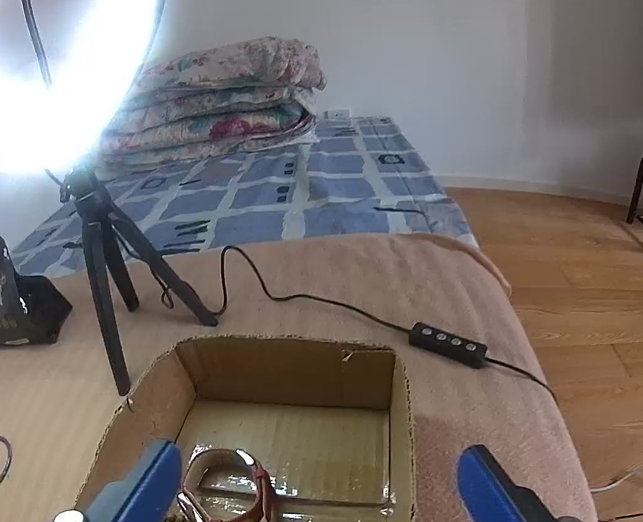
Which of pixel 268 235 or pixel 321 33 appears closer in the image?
pixel 268 235

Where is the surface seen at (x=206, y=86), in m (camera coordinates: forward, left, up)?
(0.907, 0.295, 0.475)

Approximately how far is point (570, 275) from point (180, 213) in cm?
105.4

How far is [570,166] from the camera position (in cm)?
144.2

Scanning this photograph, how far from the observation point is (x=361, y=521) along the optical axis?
0.184m

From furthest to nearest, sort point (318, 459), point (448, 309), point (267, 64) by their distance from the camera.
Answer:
point (267, 64) > point (448, 309) > point (318, 459)

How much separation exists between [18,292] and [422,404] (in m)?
0.430

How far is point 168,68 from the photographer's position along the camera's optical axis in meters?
0.895

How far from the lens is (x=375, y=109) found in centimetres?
142.1

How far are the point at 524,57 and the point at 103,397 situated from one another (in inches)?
67.11

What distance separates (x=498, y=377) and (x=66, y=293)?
54.8 cm

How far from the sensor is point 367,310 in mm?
365

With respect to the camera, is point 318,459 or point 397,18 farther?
point 397,18

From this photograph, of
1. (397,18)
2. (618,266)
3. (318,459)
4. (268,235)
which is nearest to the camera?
(318,459)

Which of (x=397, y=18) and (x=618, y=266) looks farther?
(x=397, y=18)

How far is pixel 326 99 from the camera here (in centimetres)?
140.1

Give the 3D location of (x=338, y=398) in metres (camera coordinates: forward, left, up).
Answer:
(0.256, -0.013, -0.097)

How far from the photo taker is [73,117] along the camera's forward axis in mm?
220

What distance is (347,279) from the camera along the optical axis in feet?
1.346

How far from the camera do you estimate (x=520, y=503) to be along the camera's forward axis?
0.066 metres

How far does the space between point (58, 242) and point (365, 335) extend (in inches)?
27.86

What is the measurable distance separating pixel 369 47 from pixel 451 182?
661mm

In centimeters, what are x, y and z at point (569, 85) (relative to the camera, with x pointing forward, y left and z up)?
(125.8, -103.5, 81.6)
